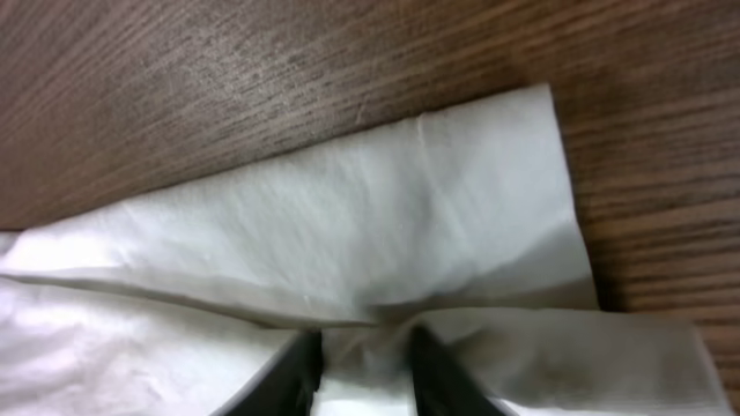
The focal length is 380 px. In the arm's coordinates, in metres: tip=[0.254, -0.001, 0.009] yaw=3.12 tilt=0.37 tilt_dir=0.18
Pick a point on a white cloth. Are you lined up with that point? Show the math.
White cloth: at (407, 220)
Going straight down, the gripper lands at: (382, 310)
Offset right in the picture ≈ 0.004 m
Offset up in the picture ≈ 0.029 m
Picture right, in the arm's axes = (cos(yaw), sin(yaw)) = (cos(3.12), sin(3.12)) = (-1.000, 0.022)
Picture up, in the arm's axes = (-sin(yaw), cos(yaw)) = (-0.022, -1.000)
Move = offset right * picture right + offset up * picture up = 0.004 * (-1.000, 0.022) + 0.029 * (-0.022, -1.000) = (-0.005, -0.029) m
Goal = tip + move = (0.254, -0.001) + (-0.005, -0.029) = (0.249, -0.030) m
Distance to move = sqrt((-0.005)^2 + (-0.029)^2) = 0.029 m
Lined up (within 0.02 m)? 0.029 >= 0.02, so no
